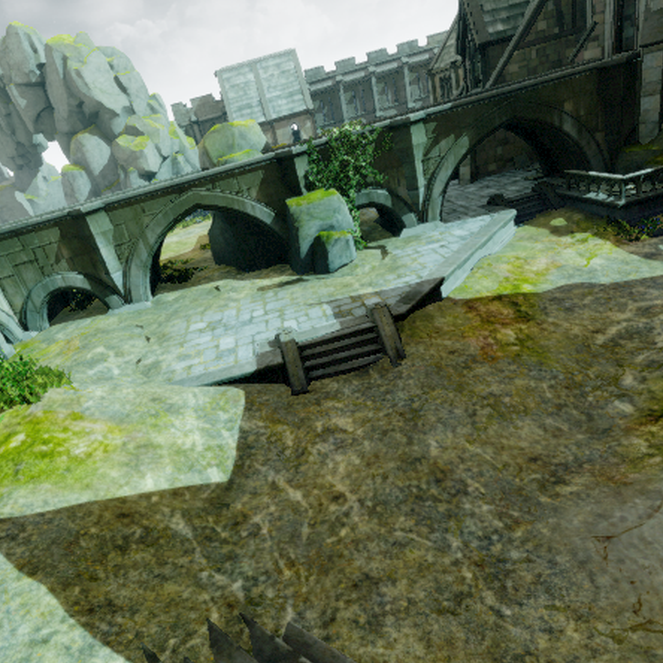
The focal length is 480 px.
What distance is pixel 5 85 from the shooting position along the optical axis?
173ft

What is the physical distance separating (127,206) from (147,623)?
17.8 meters

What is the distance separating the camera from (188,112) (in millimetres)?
52423

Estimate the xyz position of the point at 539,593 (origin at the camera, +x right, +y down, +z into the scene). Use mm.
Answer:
(3189, 4059, 7482)

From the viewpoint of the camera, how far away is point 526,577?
25.7ft

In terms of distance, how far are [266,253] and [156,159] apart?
101 ft

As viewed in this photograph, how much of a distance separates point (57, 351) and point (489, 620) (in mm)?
18088

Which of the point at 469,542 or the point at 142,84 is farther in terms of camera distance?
the point at 142,84

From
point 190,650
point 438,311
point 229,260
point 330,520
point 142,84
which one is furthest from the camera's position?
point 142,84

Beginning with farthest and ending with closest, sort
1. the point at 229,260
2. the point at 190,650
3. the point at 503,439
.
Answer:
the point at 229,260 → the point at 503,439 → the point at 190,650

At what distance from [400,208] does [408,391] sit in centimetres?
1234

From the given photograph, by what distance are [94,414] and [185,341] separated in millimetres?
5346

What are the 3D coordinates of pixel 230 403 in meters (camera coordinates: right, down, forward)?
(-2.83, 2.01, 12.98)

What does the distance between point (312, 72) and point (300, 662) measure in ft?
198

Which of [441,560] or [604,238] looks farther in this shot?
[604,238]

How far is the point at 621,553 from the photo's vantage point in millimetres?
7706

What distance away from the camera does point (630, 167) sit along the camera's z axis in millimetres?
22490

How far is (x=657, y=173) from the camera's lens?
2002 centimetres

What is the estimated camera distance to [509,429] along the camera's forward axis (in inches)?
440

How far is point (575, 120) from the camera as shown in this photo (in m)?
22.5

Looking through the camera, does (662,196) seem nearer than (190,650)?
No

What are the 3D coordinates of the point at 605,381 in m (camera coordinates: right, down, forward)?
(6.79, 1.27, 12.42)

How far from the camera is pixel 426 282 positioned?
16867mm
